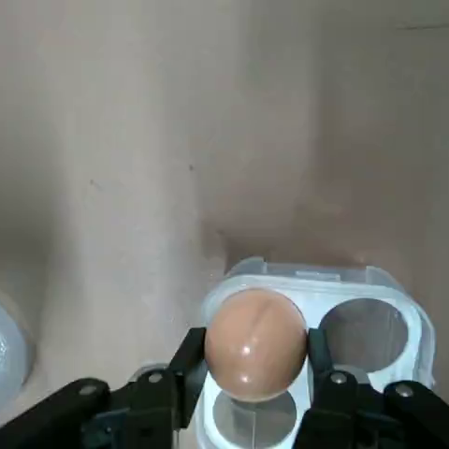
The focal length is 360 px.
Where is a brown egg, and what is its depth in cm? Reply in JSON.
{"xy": [254, 343], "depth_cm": 12.9}
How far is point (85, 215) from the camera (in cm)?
18.9
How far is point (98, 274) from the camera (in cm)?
19.7
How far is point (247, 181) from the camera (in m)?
0.180
